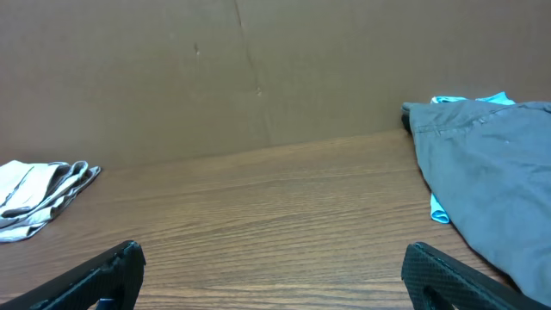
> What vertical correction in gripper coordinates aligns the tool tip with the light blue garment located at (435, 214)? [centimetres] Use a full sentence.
The gripper's vertical error to the light blue garment located at (435, 214), expressed in its own frame, is 14.2 centimetres down.
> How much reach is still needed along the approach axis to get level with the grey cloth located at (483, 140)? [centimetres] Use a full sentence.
The axial distance from the jaws to the grey cloth located at (483, 140) is 28.8 centimetres.
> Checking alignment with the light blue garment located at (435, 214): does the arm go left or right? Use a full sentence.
The side of the gripper that the light blue garment located at (435, 214) is on is the right.
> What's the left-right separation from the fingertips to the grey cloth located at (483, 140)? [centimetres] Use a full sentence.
The off-center distance of the grey cloth located at (483, 140) from the gripper centerline is 29.1 centimetres to the right.
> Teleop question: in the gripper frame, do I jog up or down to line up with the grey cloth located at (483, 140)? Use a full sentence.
In the end effector's frame, the vertical direction toward the grey cloth located at (483, 140) is down.
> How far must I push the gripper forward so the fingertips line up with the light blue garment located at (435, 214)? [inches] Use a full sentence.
Counting only the direction the gripper points, the light blue garment located at (435, 214) is ahead of the jaw tips by 8.4 inches.
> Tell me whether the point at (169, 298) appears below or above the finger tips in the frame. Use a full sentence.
The point at (169, 298) appears below the finger tips in the frame.
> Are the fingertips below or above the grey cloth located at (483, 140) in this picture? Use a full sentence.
In the picture, the fingertips are below the grey cloth located at (483, 140).
